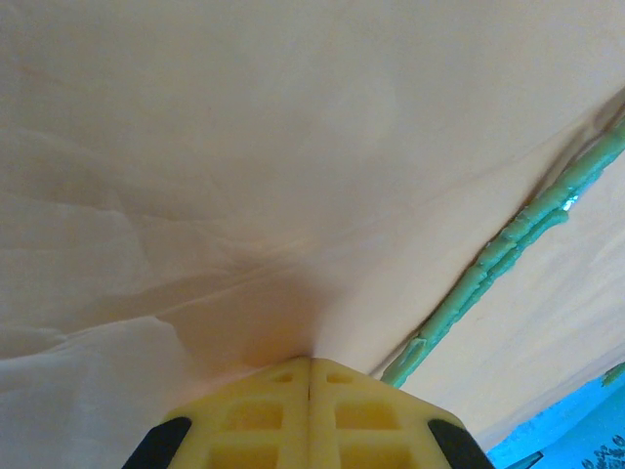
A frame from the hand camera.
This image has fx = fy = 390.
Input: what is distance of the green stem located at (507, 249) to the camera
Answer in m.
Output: 0.101 metres from the camera.
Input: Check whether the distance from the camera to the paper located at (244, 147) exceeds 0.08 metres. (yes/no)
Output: no
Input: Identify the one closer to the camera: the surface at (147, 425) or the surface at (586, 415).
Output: It's the surface at (147, 425).
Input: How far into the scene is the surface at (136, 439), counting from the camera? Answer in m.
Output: About 0.086 metres from the camera.
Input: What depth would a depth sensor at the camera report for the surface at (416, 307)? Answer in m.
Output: Around 0.105 metres.
